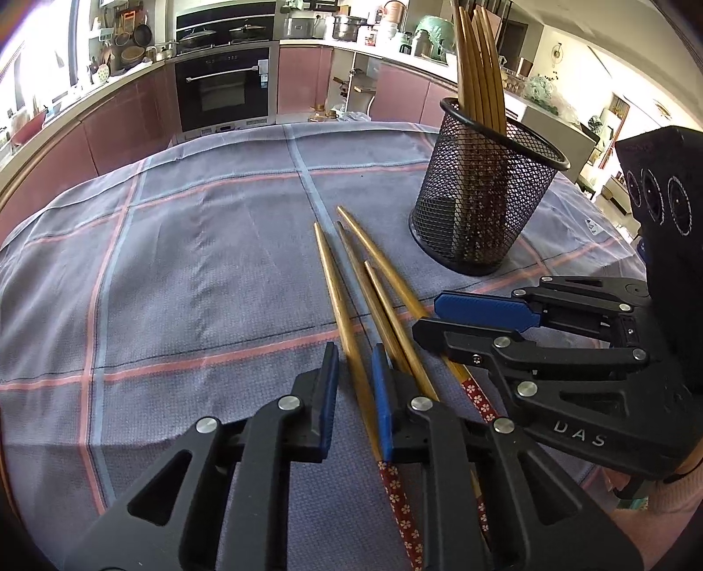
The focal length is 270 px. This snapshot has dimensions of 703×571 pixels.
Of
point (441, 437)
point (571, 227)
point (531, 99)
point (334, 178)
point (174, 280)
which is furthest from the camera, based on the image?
point (531, 99)

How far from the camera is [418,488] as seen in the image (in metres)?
0.091

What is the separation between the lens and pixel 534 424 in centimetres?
6.2

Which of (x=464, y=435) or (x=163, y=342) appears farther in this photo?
(x=163, y=342)

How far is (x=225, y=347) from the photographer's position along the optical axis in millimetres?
120

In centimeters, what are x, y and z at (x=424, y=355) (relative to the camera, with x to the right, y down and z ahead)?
(3.6, 3.7, 13.3)

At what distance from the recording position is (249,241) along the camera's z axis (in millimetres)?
163

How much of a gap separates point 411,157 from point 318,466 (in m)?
0.279

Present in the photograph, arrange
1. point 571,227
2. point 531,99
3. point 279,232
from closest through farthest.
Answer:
point 279,232, point 571,227, point 531,99

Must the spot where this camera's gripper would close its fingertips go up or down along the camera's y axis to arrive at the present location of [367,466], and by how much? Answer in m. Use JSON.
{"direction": "down", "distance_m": 0.044}

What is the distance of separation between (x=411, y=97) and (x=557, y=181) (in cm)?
79.1

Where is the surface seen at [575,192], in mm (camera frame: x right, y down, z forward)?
(392, -162, 337)

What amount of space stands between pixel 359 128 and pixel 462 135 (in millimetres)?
191

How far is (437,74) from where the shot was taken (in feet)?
2.242

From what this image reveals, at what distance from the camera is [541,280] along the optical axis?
13.0 centimetres

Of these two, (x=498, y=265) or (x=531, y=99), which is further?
(x=531, y=99)

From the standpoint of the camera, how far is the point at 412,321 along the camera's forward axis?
0.145m

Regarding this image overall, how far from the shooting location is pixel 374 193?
0.704 feet

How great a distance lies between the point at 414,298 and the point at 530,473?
11.1 centimetres

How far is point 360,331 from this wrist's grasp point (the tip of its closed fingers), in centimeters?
1.3

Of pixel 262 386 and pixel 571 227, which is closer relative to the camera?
pixel 262 386

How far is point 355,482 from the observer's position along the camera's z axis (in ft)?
0.301

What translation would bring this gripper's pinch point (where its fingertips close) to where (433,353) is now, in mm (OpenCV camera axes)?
(42, 2, 4)

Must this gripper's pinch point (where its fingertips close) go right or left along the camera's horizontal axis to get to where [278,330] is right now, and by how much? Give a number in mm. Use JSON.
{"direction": "left", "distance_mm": 38}

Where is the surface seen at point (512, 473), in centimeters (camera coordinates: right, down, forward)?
(3.9, 4.7, 4.6)

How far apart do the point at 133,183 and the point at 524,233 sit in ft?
1.251

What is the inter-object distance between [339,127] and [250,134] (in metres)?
0.100
